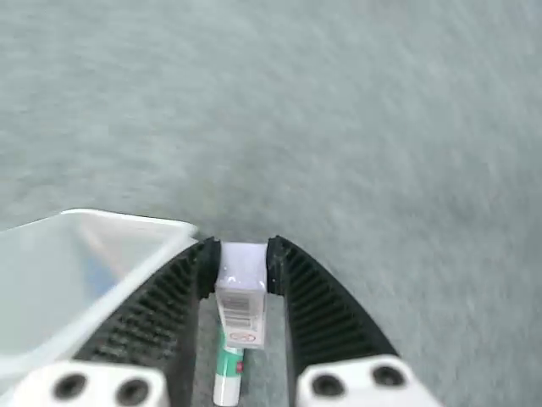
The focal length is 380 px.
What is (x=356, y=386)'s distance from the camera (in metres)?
0.075

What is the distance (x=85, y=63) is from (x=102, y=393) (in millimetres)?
361

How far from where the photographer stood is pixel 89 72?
1.162ft

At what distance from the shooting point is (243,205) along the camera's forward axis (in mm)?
325

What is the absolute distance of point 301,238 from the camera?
0.325 metres

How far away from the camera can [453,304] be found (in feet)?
0.994

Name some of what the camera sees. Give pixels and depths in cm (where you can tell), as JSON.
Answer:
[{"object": "grey felt counter", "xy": [381, 127], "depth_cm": 33.0}, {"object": "translucent plastic pouch", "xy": [77, 271]}, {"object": "green-and-white glue stick", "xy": [226, 367]}, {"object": "small white labelled block", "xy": [241, 298], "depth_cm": 13.7}]

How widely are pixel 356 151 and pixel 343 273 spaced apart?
10.5 cm

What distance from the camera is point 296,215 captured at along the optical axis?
32.6 centimetres

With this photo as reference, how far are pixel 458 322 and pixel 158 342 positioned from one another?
279 millimetres

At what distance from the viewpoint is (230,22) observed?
35.4 cm

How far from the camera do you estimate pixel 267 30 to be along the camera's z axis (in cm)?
35.1

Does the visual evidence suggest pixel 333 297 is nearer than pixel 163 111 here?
Yes

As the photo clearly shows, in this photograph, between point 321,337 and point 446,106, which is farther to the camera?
point 446,106

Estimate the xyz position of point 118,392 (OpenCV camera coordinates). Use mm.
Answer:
(-30, 35, 72)

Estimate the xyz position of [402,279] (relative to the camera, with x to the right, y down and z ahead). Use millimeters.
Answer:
(102, 62, 312)

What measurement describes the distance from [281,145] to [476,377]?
0.239 m
